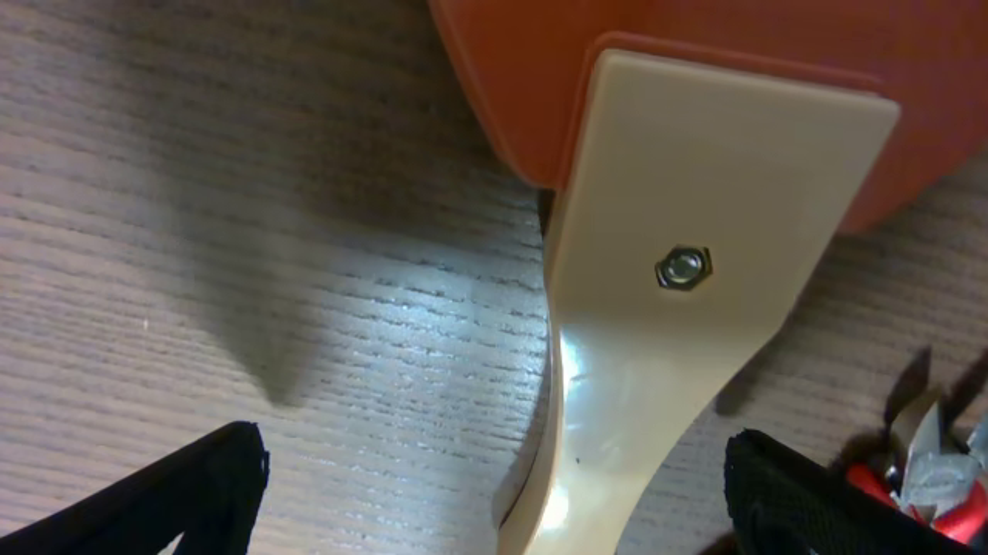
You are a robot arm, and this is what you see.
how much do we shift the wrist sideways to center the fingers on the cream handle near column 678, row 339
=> Right: 2.6 centimetres.
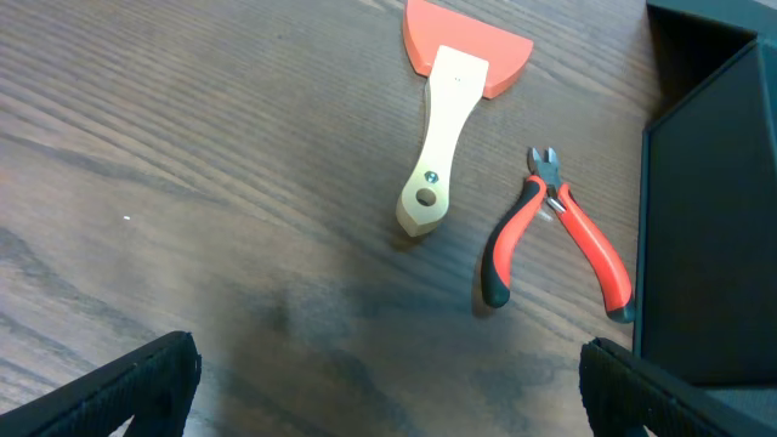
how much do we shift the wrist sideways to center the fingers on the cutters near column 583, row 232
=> Right: 10.7 centimetres.
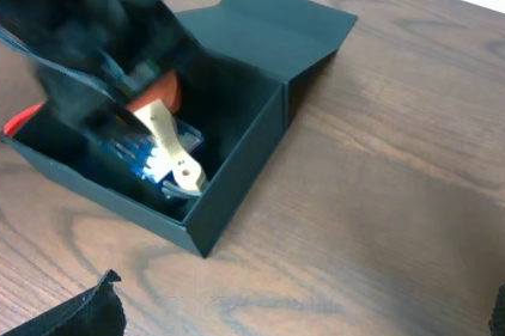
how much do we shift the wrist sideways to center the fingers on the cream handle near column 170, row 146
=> Left: 13.8 centimetres.
